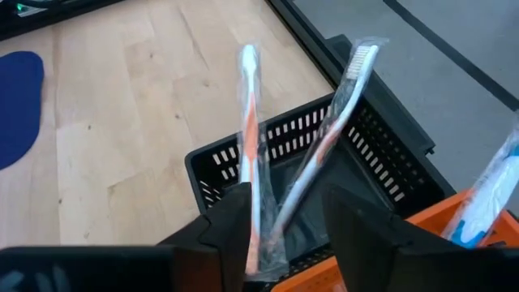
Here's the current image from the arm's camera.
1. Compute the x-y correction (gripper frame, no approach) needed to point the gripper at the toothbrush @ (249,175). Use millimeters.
It's 19 millimeters left and 32 millimeters down.
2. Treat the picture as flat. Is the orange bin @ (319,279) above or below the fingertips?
In the picture, the orange bin @ (319,279) is below the fingertips.
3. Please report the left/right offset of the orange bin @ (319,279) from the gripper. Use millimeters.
Just about 25 millimeters right.
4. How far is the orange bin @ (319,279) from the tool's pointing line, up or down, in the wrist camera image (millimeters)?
Go 75 millimeters down.
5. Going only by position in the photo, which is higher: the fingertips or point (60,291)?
The fingertips are higher in the photo.
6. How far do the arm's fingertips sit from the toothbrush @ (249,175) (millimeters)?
About 88 millimeters.
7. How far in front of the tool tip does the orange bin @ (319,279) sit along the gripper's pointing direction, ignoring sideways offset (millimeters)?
Roughly 25 millimeters.
